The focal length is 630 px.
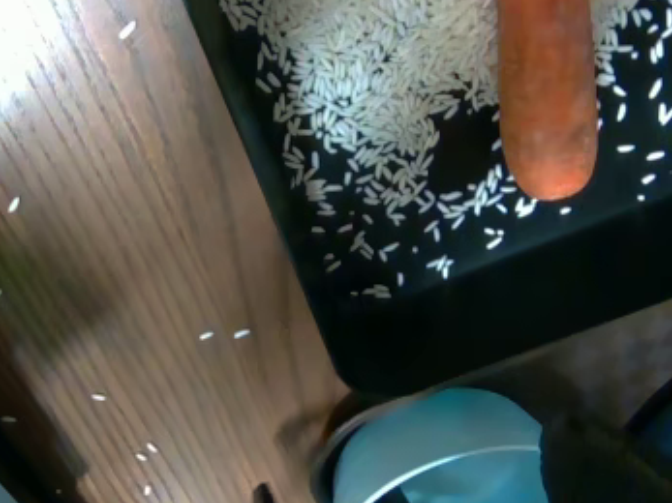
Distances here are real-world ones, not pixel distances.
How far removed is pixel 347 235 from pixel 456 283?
0.173 feet

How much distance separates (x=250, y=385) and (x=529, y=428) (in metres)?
0.117

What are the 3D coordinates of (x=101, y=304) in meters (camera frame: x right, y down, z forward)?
(-0.090, 0.021, 0.232)

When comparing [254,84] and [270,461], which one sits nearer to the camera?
[254,84]

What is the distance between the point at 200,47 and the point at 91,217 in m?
0.071

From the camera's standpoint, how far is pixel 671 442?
317mm

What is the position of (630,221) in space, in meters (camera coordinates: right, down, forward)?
(0.114, -0.012, 0.266)

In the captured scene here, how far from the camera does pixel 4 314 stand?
0.735ft

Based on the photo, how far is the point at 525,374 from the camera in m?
0.305

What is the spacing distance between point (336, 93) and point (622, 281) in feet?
0.432

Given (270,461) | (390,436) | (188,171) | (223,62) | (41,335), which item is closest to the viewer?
(223,62)

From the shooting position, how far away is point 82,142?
0.196 meters

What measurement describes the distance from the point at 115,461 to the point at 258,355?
8.8cm

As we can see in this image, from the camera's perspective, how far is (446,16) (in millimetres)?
200

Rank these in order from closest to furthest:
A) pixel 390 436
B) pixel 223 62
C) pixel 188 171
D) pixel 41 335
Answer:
1. pixel 223 62
2. pixel 188 171
3. pixel 41 335
4. pixel 390 436

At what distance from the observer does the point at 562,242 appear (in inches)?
10.42

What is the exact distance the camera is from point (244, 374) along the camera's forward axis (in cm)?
26.9

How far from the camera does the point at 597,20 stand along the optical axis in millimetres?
216

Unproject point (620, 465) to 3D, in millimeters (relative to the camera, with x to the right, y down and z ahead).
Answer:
(35, 26, 84)

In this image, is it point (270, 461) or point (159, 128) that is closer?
point (159, 128)

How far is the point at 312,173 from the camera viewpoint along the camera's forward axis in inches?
8.69

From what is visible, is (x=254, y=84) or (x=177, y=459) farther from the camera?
(x=177, y=459)

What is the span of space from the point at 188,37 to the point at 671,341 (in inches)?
10.21
